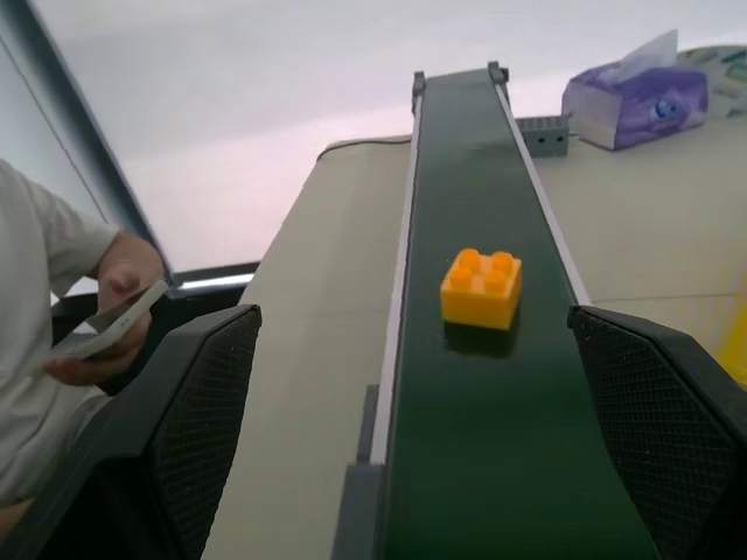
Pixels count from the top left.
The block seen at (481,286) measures 3.6 centimetres across.
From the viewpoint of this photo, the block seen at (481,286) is 21.0 centimetres away.
